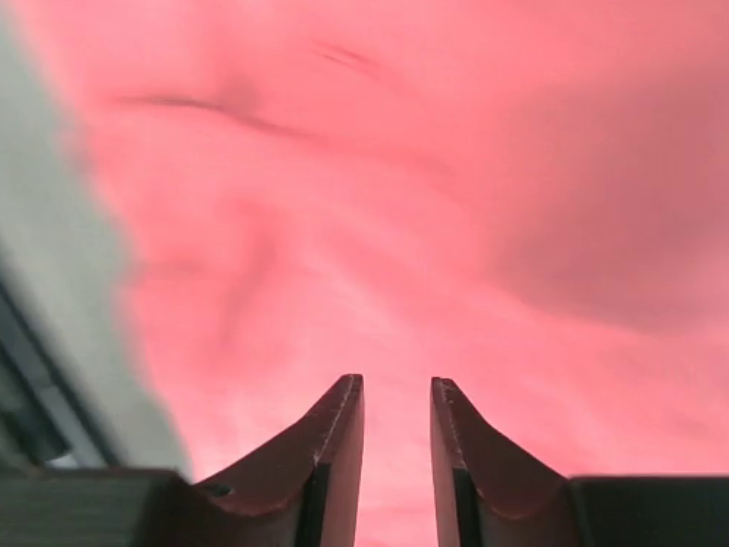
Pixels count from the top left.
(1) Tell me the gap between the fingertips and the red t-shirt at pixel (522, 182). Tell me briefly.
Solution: Something like 7.6 cm.
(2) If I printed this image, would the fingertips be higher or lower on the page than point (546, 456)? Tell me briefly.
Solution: The fingertips are higher in the image.
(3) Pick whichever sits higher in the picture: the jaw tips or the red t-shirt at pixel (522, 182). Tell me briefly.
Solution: The red t-shirt at pixel (522, 182) is higher in the picture.
